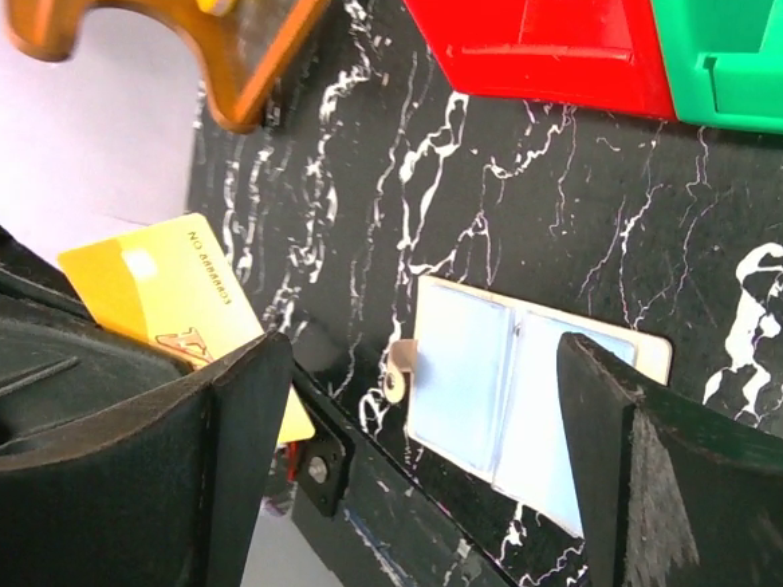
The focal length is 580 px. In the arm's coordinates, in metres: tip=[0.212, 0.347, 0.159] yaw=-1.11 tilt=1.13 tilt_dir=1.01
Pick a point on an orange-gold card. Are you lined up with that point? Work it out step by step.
Orange-gold card: at (150, 276)
Spot straight below the gripper: (676, 317)
Error right in the picture ≈ -0.076 m
Error up in the picture ≈ 0.018 m
Picture right, in the arm's axes = (cos(yaw), sin(yaw)) = (cos(-1.11), sin(-1.11)) = (0.445, -0.896)
Picture up, in the arm's axes = (-sin(yaw), cos(yaw)) = (0.896, 0.445)
Move = error right × picture right + error up × picture up = -0.076 × (0.445, -0.896) + 0.018 × (0.896, 0.445) = (-0.018, 0.076) m
Goal = tip + move = (0.212, 0.347) + (-0.018, 0.076) = (0.194, 0.423) m
Length of the move = √((-0.018)² + 0.076²) = 0.078 m
Lined up (within 0.02 m)? 0.078 ≥ 0.02, so no
